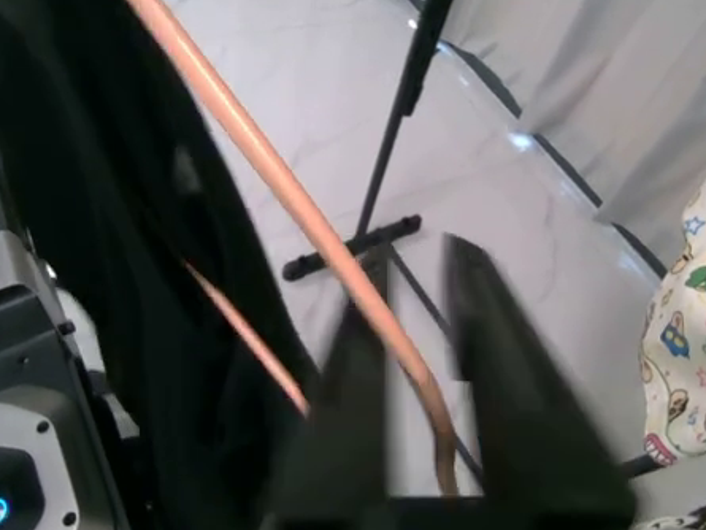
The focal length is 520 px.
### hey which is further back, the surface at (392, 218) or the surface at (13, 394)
The surface at (392, 218).

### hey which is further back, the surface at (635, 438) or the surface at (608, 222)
The surface at (608, 222).

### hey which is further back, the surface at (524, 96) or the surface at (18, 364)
The surface at (524, 96).

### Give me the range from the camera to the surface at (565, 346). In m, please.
Around 1.29 m.

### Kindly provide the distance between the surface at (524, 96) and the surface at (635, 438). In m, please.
Around 1.12 m.

